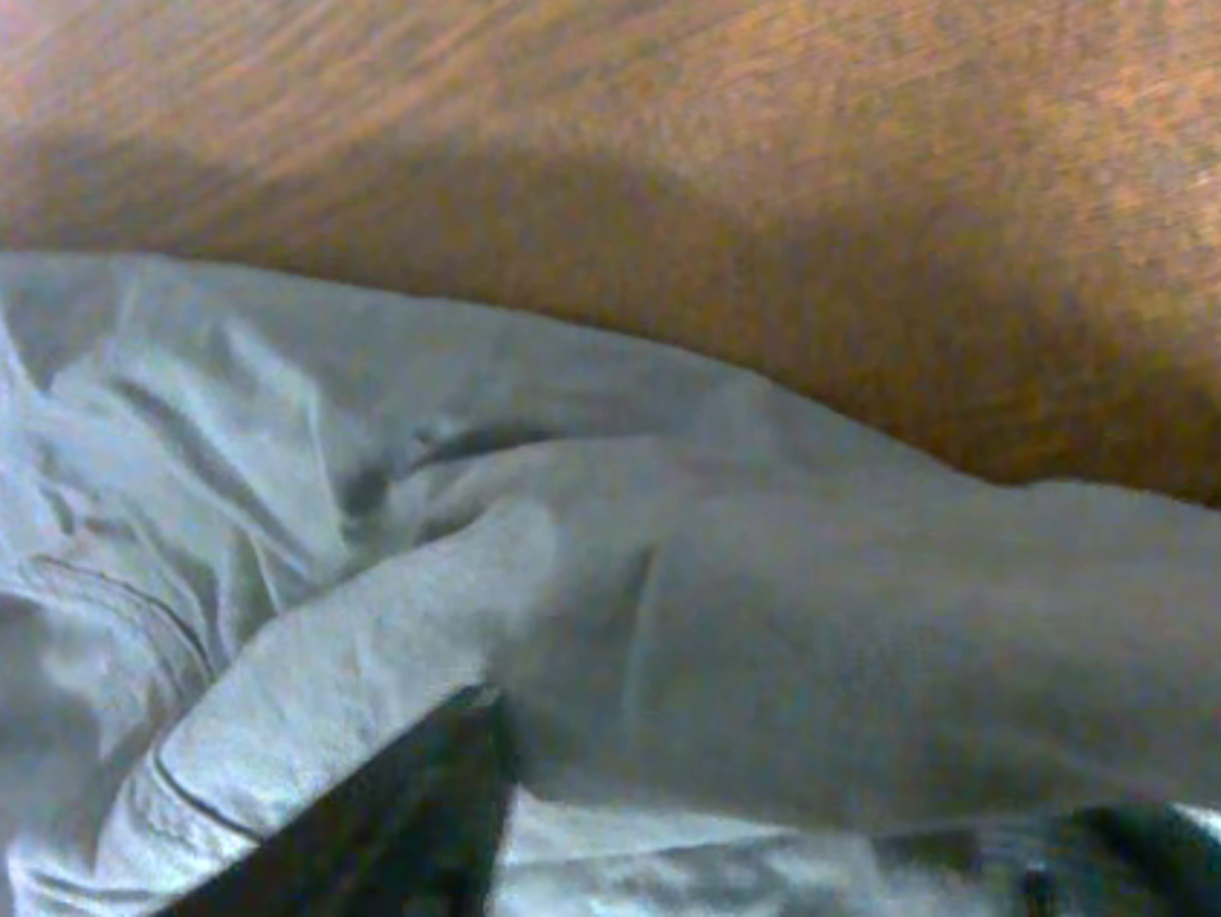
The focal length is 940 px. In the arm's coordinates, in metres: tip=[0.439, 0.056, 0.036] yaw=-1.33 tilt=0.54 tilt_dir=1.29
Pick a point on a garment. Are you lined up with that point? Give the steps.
Garment: at (238, 501)
Where the gripper would land: (739, 737)
Error right in the picture ~ -0.116 m
Error up in the picture ~ 0.003 m
Picture right, in the arm's axes = (cos(yaw), sin(yaw)) = (cos(-1.33), sin(-1.33)) = (0.238, -0.971)
Picture up, in the arm's axes = (-sin(yaw), cos(yaw)) = (0.971, 0.238)
Move = error right * picture right + error up * picture up = -0.116 * (0.238, -0.971) + 0.003 * (0.971, 0.238) = (-0.025, 0.113) m
New position = tip + move = (0.439, 0.056) + (-0.025, 0.113) = (0.414, 0.169) m
Distance to move = sqrt((-0.025)**2 + 0.113**2) = 0.116 m
Lined up (within 0.02 m)? 0.116 >= 0.02, so no
